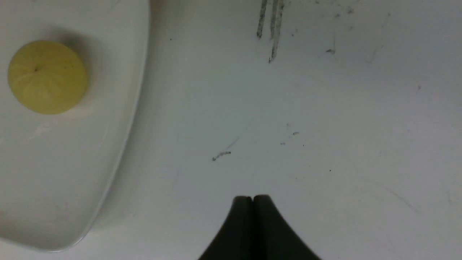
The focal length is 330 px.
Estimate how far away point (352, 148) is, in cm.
25.7
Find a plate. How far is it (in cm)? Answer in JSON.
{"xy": [72, 180], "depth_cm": 27.5}
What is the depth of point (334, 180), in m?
0.257
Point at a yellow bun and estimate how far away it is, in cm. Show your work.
Pixel: (47, 76)
Edge pixels: (24, 106), (70, 48)
Span in the image = √((70 − 24)² + (106 − 48)²) = 74 px
Actual span ≈ 5.7 cm
Depth = focal length × actual span ÷ span in the image = 330 × 5.7 ÷ 74 = 25.4 cm
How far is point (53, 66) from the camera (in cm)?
24.7
